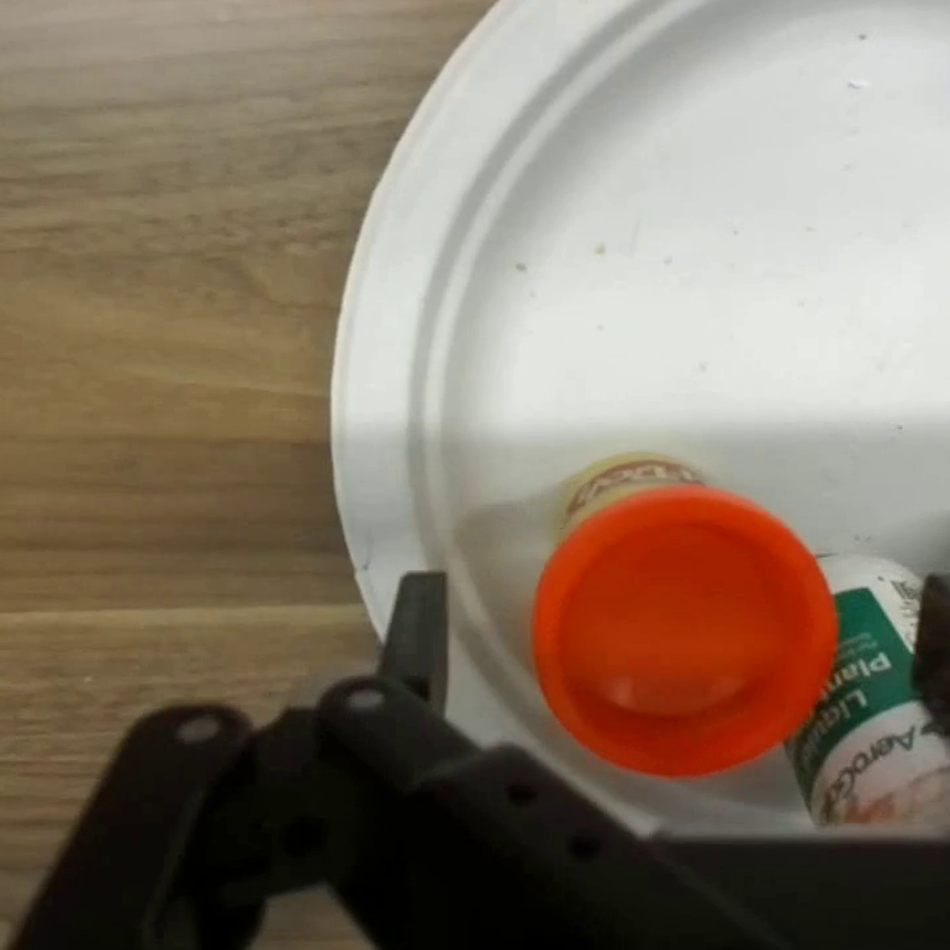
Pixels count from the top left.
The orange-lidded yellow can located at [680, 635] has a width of 51 mm.
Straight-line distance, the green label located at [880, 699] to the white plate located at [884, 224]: 95 mm.
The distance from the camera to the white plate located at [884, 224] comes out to 194 mm.
